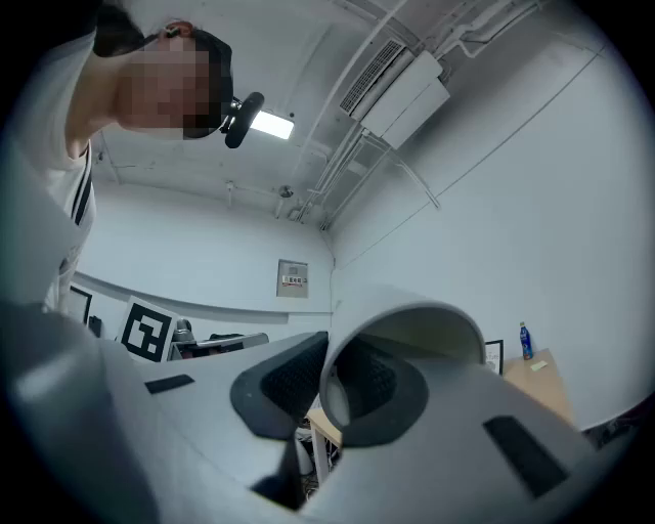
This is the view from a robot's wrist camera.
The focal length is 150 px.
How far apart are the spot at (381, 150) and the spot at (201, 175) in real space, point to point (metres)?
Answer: 2.61 metres
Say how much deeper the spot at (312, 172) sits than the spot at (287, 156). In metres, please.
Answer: 0.31 metres
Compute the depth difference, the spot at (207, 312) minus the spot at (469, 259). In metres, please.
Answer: 0.61 metres
